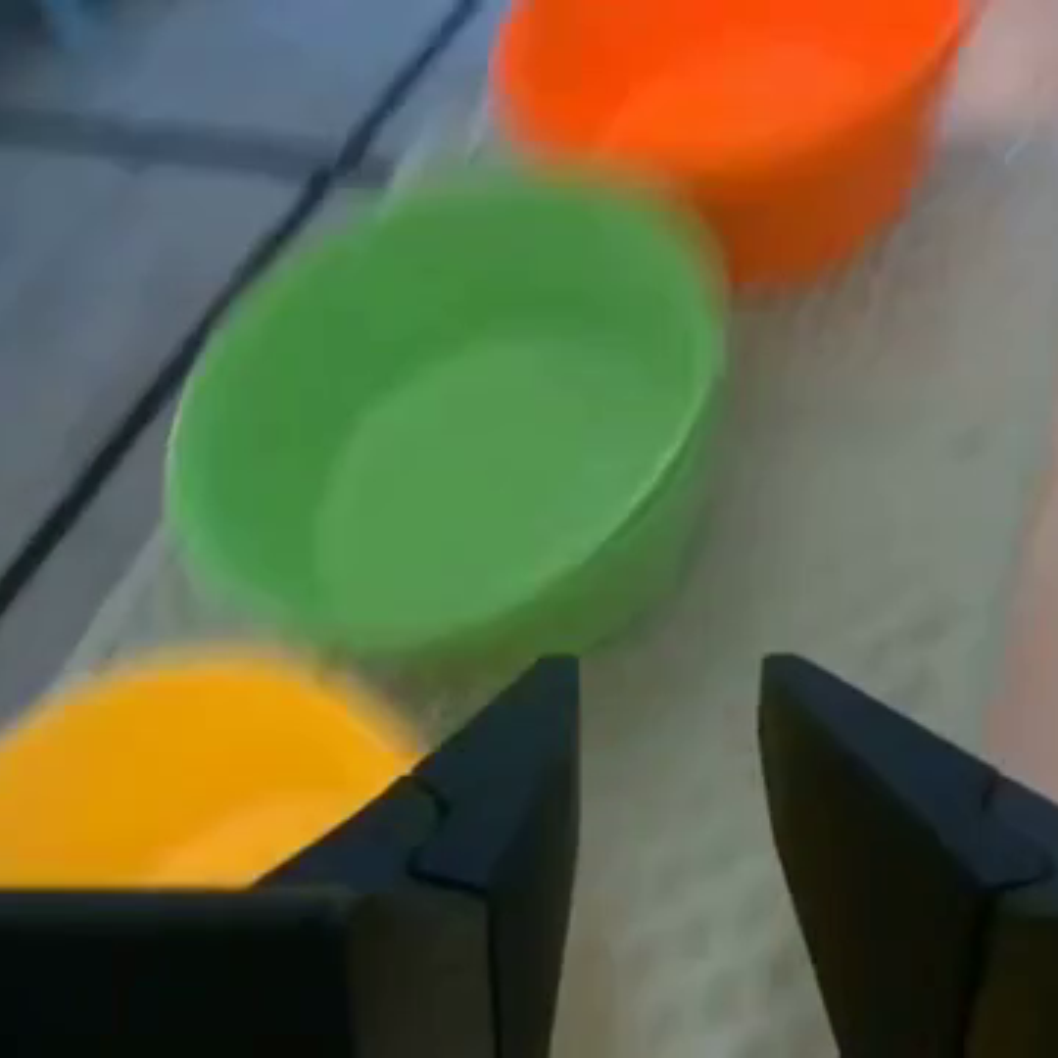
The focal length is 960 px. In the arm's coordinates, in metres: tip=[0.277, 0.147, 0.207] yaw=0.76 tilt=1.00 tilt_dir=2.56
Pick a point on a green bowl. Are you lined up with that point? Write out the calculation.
Green bowl: pixel (436, 471)
Where the gripper would land if lowered vertically: (869, 1009)
Offset right in the image: about -0.069 m
Offset up in the image: about 0.097 m
Image right, in the arm's axes = (cos(yaw), sin(yaw)) = (cos(0.76), sin(0.76)) = (0.725, 0.689)
Image up, in the arm's axes = (-sin(yaw), cos(yaw)) = (-0.689, 0.725)
Move = offset right * image right + offset up * image up = -0.069 * (0.725, 0.689) + 0.097 * (-0.689, 0.725) = (-0.117, 0.023) m
Goal = tip + move = (0.277, 0.147) + (-0.117, 0.023) = (0.160, 0.170) m
Distance to move = sqrt((-0.117)^2 + 0.023^2) = 0.119 m
Lined up (within 0.02 m)? 0.119 >= 0.02, so no
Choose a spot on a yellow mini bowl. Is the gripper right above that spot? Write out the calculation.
Yellow mini bowl: pixel (192, 762)
Where the gripper would land if lowered vertically: (869, 1009)
Offset right in the image: about -0.101 m
Offset up in the image: about 0.020 m
Image right, in the arm's axes = (cos(yaw), sin(yaw)) = (cos(0.76), sin(0.76)) = (0.725, 0.689)
Image up, in the arm's axes = (-sin(yaw), cos(yaw)) = (-0.689, 0.725)
Move = offset right * image right + offset up * image up = -0.101 * (0.725, 0.689) + 0.020 * (-0.689, 0.725) = (-0.087, -0.055) m
Goal = tip + move = (0.277, 0.147) + (-0.087, -0.055) = (0.190, 0.092) m
Distance to move = sqrt((-0.087)^2 + (-0.055)^2) = 0.103 m
Lined up (within 0.02 m)? 0.103 >= 0.02, so no
